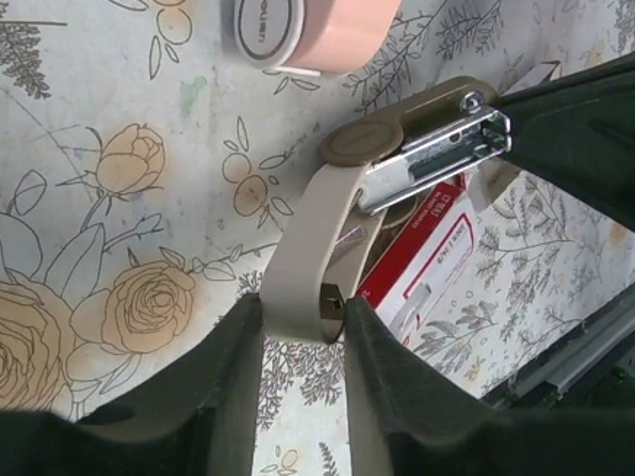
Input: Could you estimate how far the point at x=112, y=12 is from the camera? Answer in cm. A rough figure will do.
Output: It's 13 centimeters away.
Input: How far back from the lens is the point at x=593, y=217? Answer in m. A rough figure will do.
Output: Looks like 0.37 meters.
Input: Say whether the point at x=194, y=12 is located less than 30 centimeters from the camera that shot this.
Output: yes
